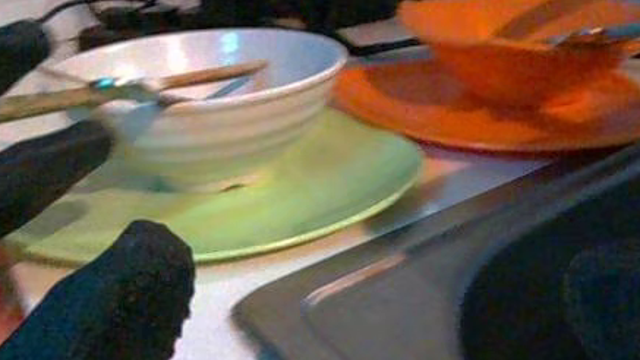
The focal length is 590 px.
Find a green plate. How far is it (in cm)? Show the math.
Pixel: (344, 170)
Opposite edges: (17, 247), (419, 152)
Size in the image = sqrt((419 - 17)**2 + (247 - 152)**2) = 413 px
Physical size ~ 21.0 cm
Distance = focal length * physical size / size in the image = 590 * 21.0 / 413 = 30.0 cm
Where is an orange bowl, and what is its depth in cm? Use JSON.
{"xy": [495, 43], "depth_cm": 36.0}
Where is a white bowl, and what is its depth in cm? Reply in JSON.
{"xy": [216, 142], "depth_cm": 28.1}
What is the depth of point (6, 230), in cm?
21.0
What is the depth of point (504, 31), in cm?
49.2
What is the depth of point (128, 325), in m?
0.07
